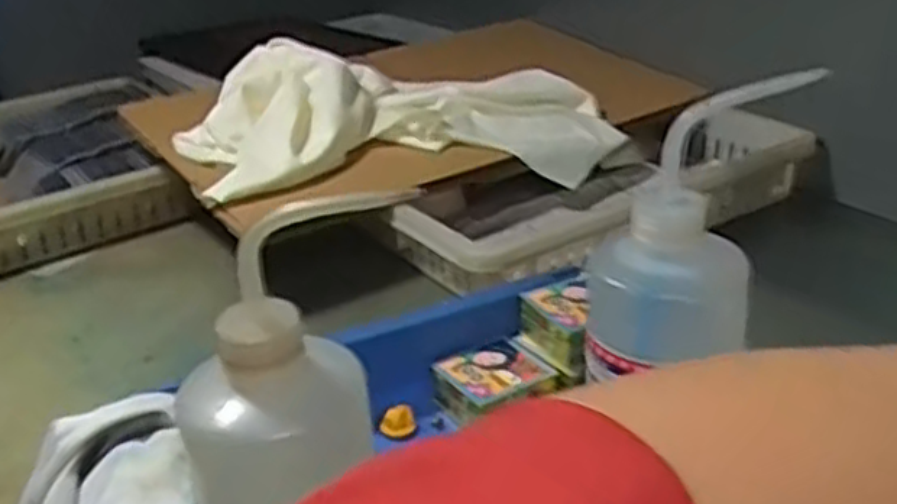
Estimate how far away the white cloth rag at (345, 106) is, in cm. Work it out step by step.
Edges: (173, 146), (614, 126)
Actual span ≈ 40.1 cm
Apparent span = √((614 − 173)² + (146 − 126)²) = 441 px
Focal length ≈ 960 px
Depth = focal length × actual span / apparent span = 960 × 40.1 / 441 = 87.3 cm
